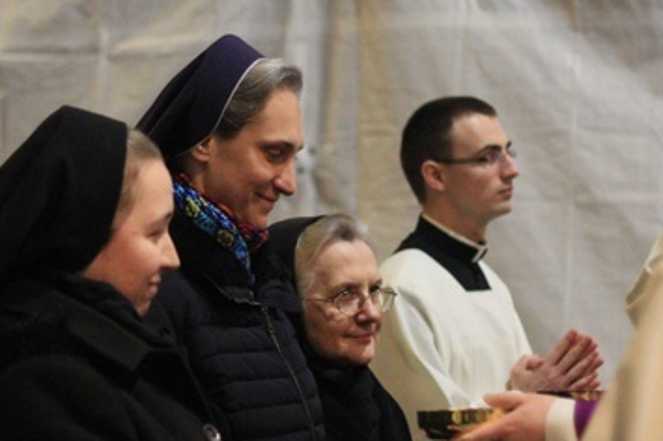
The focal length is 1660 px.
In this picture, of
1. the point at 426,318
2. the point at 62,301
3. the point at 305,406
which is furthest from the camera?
the point at 426,318

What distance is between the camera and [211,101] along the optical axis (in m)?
3.71

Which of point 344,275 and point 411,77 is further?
point 411,77

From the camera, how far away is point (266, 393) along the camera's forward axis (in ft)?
11.2

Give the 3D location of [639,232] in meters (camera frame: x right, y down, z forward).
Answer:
(1.10, 0.04, 6.02)

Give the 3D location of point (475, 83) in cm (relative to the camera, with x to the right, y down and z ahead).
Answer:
(52, -50, 604)

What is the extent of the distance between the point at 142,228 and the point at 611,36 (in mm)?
3538

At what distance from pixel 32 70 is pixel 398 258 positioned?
1591mm

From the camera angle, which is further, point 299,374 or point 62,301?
point 299,374

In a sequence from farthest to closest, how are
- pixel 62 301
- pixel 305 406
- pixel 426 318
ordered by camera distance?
pixel 426 318, pixel 305 406, pixel 62 301

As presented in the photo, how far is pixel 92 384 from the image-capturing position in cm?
260

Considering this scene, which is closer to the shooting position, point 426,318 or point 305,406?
point 305,406

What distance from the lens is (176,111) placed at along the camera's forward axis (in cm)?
373

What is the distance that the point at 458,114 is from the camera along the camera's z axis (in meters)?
5.60

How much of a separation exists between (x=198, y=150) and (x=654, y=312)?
158cm

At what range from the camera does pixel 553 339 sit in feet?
19.9

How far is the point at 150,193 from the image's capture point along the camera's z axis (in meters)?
2.86

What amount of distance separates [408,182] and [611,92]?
2.62 feet

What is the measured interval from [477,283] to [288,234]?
1521 mm

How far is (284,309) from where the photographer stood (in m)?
3.68

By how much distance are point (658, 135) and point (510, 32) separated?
641mm

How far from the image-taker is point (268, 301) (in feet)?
11.9

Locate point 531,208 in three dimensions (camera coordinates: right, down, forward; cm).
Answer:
(72, -4, 604)
